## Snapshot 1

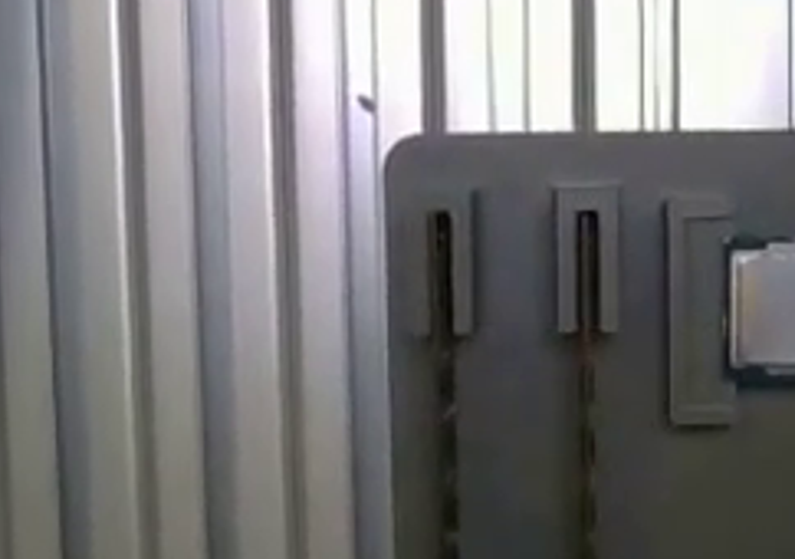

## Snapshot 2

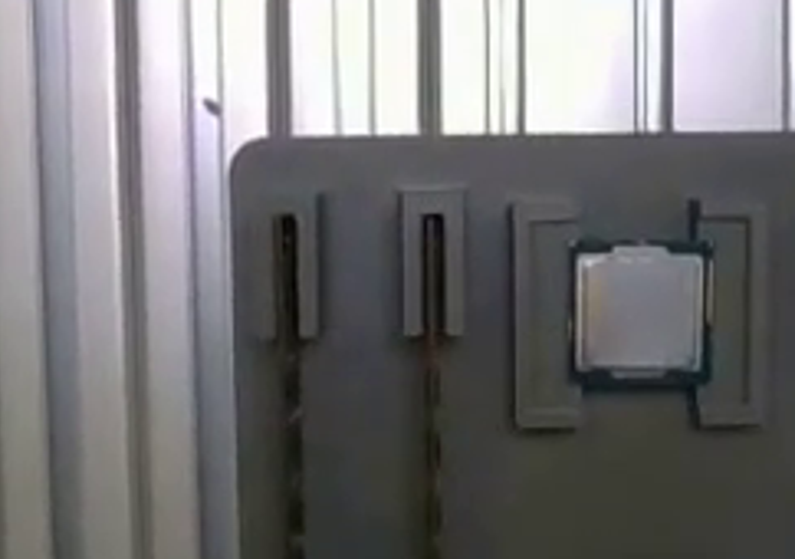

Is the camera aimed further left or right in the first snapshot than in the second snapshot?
left
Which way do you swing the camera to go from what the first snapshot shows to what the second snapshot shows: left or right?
right
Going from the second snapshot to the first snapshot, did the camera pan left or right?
left
